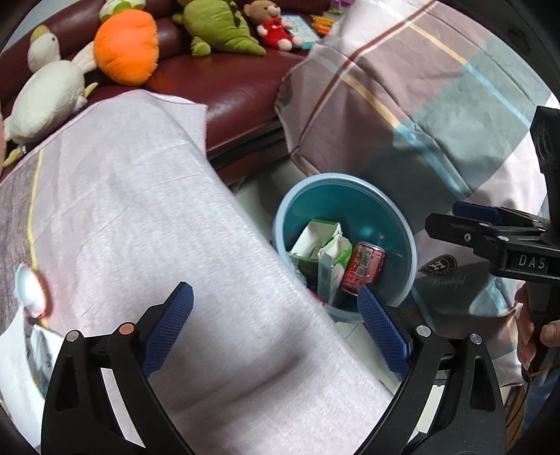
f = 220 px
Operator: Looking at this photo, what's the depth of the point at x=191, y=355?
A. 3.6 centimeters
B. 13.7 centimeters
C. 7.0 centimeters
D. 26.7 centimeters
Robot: B
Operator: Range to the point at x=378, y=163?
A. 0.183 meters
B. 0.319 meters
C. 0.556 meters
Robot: B
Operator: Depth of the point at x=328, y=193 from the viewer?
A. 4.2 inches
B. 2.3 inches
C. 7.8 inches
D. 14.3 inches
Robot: D
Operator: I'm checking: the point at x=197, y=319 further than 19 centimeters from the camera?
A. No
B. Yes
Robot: A
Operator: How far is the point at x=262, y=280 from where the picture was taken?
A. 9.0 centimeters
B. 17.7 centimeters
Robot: B
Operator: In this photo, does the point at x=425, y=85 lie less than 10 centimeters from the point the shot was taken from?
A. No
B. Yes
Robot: A
